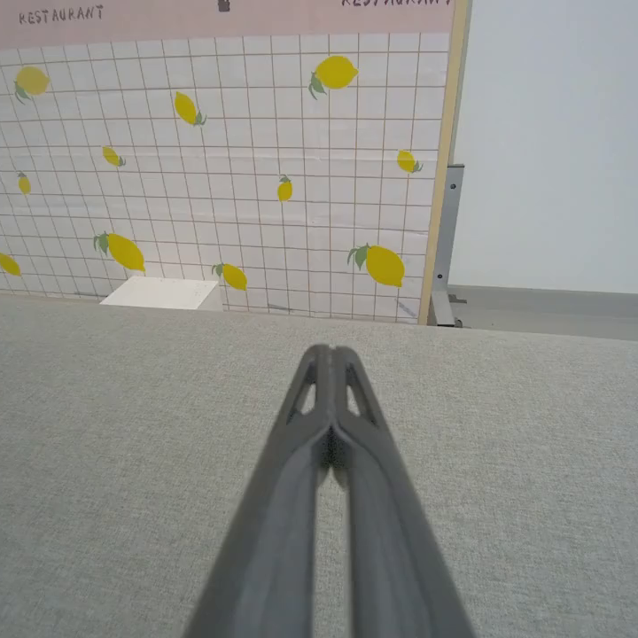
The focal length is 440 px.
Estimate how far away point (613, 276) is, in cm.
102.9
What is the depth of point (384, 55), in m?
0.724
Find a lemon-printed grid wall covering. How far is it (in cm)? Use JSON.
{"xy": [186, 156], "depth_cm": 87.0}
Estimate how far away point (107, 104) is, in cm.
84.1
